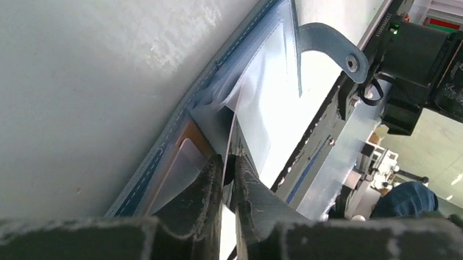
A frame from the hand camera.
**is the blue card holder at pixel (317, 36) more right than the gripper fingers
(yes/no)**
Yes

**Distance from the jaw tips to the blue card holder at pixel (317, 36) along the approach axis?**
Approximately 7.4 cm

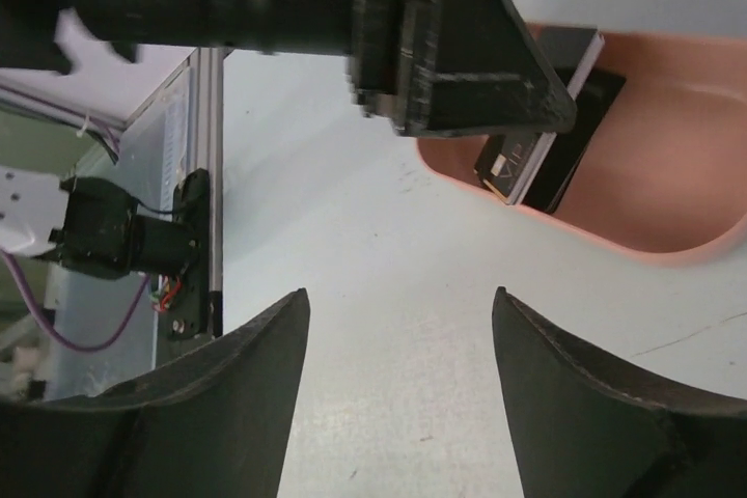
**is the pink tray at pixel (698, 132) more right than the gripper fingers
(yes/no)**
Yes

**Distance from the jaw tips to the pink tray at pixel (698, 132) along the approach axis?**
Approximately 10.7 cm

